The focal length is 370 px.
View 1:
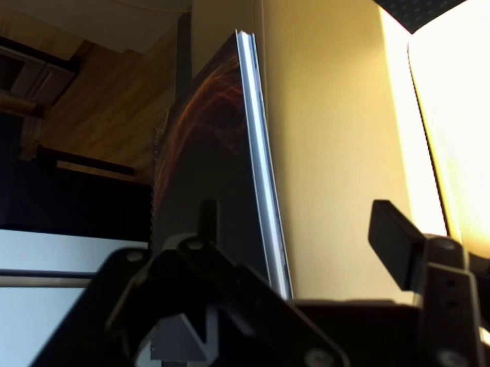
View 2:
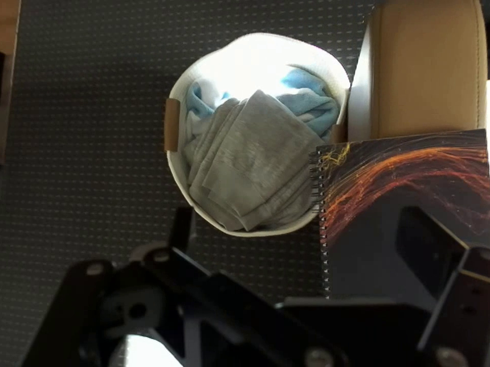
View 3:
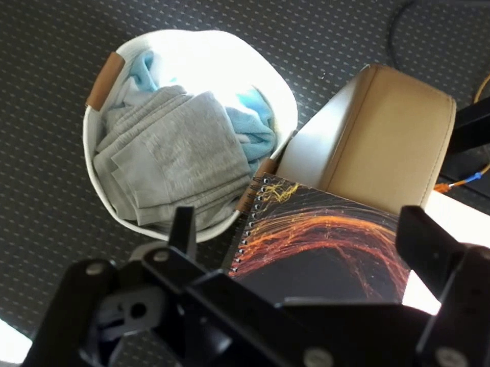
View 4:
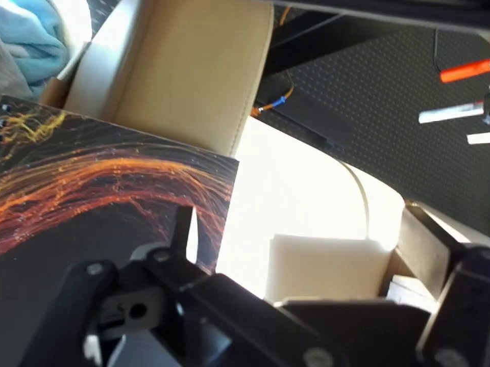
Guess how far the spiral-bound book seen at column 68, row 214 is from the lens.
212 millimeters
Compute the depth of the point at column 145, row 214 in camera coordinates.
234 millimeters
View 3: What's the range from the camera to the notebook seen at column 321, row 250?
332 millimeters
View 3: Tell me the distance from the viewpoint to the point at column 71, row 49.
1026 millimeters
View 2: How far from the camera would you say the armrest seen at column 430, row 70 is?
369 millimeters
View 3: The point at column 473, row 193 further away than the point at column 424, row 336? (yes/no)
yes
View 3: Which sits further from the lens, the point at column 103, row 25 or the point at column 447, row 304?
the point at column 103, row 25
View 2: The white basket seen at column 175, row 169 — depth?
802 millimeters
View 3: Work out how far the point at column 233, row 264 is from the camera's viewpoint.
331 millimeters
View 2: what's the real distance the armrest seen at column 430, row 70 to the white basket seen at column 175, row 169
549 millimeters
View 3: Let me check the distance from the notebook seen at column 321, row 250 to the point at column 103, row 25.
992 millimeters
